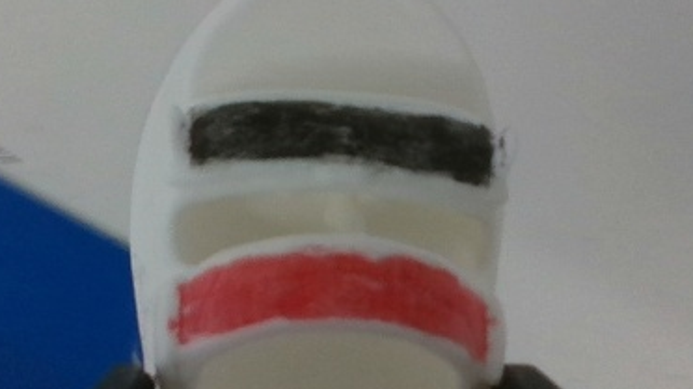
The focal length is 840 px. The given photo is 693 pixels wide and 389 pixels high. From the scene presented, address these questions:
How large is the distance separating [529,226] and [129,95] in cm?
13.9

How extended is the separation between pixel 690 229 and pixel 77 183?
19.9 centimetres

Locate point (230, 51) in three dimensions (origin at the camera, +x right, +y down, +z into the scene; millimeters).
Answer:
(-15, -18, 107)

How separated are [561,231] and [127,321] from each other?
144mm

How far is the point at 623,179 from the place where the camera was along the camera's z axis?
0.282 m

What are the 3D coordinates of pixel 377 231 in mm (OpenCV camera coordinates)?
(4, 5, 103)

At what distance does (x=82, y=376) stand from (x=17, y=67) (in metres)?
0.106

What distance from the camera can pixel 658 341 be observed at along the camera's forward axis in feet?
0.907

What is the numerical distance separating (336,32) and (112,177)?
7.19 inches

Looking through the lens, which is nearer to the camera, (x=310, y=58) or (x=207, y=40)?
(x=310, y=58)

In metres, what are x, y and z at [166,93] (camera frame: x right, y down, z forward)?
(-0.060, -0.034, 0.278)

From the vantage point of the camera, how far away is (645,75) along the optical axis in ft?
0.938

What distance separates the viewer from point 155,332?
104mm

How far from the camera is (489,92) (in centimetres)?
28.3

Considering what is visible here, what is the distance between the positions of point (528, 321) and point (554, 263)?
0.80 inches

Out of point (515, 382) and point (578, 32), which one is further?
point (578, 32)

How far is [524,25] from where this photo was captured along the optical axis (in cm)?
28.5

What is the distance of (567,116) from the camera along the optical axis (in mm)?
283

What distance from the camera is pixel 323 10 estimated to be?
0.112 m

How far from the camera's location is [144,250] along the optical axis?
273 millimetres

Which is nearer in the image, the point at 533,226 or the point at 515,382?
the point at 515,382
